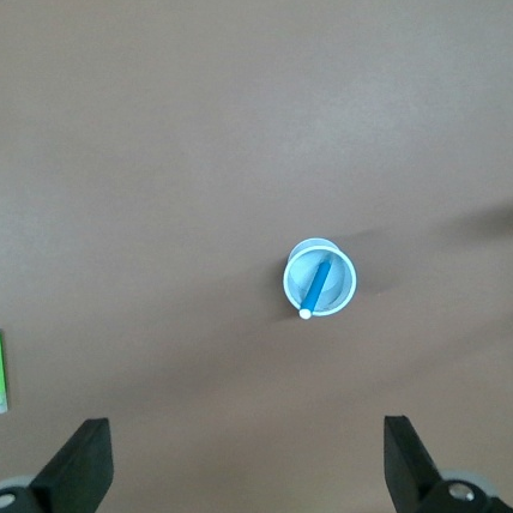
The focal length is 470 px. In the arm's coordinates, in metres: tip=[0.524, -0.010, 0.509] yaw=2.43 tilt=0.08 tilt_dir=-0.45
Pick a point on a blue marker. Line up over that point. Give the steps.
Blue marker: at (312, 299)
Going straight down, the gripper lands at: (291, 257)
Error right in the picture ≈ 0.027 m
Error up in the picture ≈ -0.052 m
Picture right, in the arm's axes = (cos(yaw), sin(yaw)) = (cos(2.43), sin(2.43)) = (-0.757, 0.653)
Picture up, in the arm's axes = (-sin(yaw), cos(yaw)) = (-0.653, -0.757)
Move = error right * picture right + error up * picture up = 0.027 * (-0.757, 0.653) + (-0.052) * (-0.653, -0.757) = (0.014, 0.057) m
Target = tip + move = (0.524, -0.010) + (0.014, 0.057) = (0.538, 0.047) m
Distance to move = sqrt(0.014^2 + 0.057^2) = 0.059 m
Lined up already (within 0.02 m)? 0.059 >= 0.02, so no
